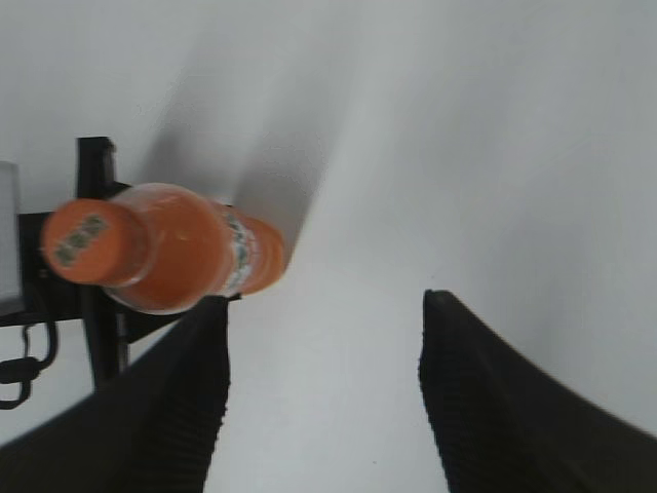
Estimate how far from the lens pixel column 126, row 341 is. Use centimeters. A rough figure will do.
about 32 centimeters

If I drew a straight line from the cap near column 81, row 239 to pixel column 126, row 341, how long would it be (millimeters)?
about 159 millimeters

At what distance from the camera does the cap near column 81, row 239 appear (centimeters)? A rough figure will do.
about 18 centimeters

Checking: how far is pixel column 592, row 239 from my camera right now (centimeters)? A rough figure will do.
about 38 centimeters

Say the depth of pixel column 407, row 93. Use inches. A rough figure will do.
about 16 inches

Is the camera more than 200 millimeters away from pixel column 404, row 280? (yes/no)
yes

